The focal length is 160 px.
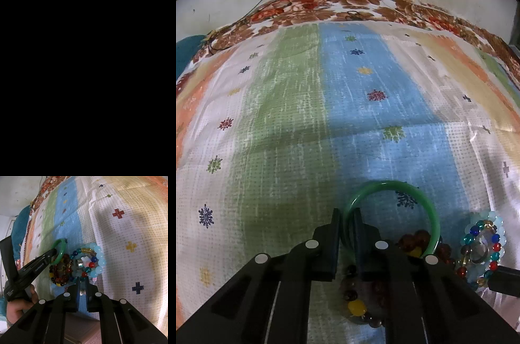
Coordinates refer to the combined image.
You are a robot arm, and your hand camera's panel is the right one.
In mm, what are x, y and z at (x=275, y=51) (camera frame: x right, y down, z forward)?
(-135, -227, 219)

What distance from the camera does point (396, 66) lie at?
19.6 cm

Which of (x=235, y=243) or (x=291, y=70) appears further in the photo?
(x=291, y=70)

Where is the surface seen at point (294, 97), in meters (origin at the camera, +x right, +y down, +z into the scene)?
(-0.061, -0.086, 0.166)

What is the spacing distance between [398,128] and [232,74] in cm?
29.0

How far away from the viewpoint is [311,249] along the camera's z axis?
0.239ft

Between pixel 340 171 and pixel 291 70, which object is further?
pixel 291 70

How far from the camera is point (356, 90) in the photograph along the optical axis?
17.1 centimetres

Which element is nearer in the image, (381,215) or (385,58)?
(381,215)

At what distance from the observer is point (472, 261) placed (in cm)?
9.5

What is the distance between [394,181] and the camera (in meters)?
0.12

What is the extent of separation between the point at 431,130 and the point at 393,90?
6.7 centimetres

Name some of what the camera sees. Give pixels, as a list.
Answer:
- green bangle (392, 185)

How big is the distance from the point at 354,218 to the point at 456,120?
0.16 metres

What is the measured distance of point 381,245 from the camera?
7.6cm

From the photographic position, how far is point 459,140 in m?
0.14

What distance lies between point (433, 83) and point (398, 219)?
192mm

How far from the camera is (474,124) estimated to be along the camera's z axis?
0.15 metres
